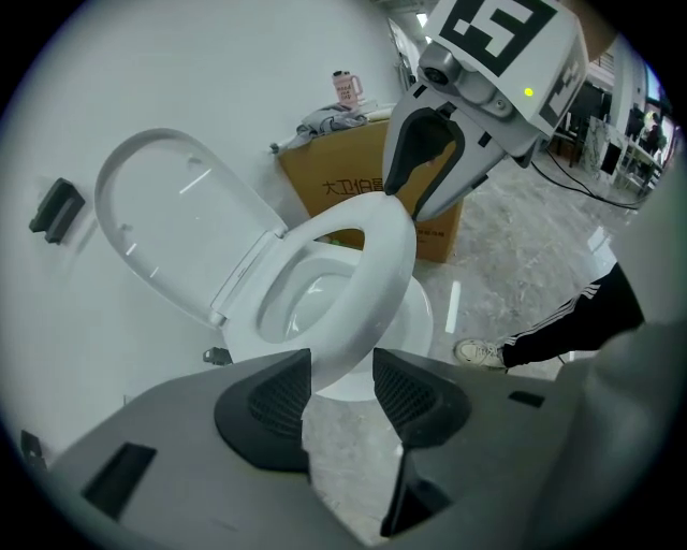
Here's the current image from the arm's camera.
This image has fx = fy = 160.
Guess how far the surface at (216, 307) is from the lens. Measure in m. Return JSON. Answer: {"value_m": 0.391}
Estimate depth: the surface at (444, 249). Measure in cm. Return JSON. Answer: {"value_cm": 68.0}
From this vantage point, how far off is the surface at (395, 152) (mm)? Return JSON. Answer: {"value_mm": 130}
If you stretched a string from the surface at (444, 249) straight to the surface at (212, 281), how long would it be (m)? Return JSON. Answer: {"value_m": 0.912}
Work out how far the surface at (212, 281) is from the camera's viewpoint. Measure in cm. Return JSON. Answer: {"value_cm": 39.4}
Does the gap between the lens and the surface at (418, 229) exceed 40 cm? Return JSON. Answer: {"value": true}
